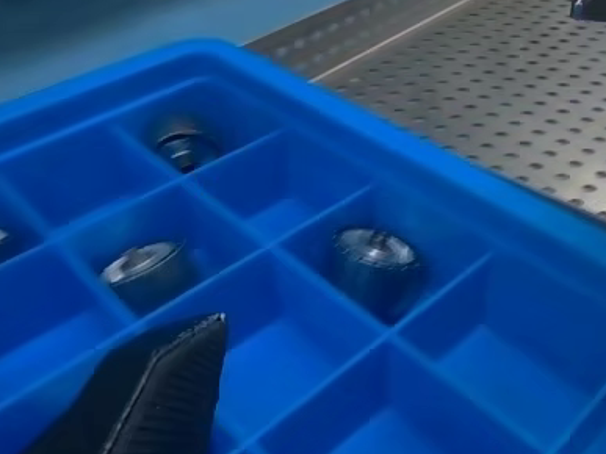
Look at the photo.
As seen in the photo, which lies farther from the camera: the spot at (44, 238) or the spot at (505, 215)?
The spot at (44, 238)
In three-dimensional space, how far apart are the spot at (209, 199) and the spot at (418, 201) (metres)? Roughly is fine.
Around 0.08 m
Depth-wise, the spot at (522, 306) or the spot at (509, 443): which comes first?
The spot at (509, 443)
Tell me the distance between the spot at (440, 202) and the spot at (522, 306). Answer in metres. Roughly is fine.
Around 0.05 m
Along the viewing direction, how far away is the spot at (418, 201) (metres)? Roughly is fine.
Around 0.22 m
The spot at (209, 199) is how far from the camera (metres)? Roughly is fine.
Around 0.24 m
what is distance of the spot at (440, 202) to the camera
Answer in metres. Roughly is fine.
Around 0.22 m
